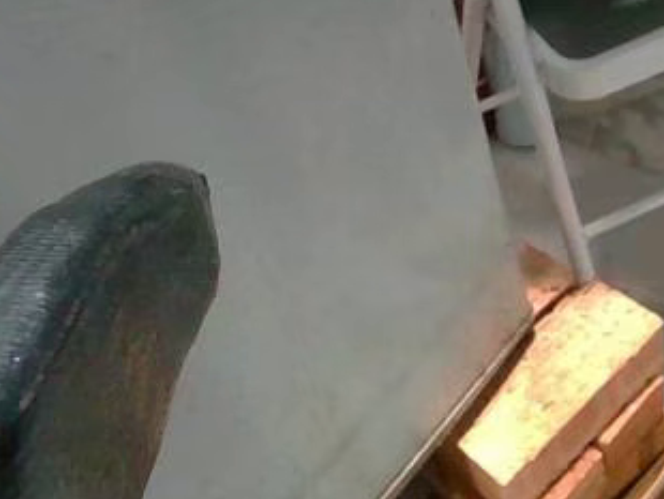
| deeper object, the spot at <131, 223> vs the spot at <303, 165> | the spot at <303, 165> |
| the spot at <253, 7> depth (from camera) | 0.44 meters |
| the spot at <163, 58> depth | 0.41 meters |
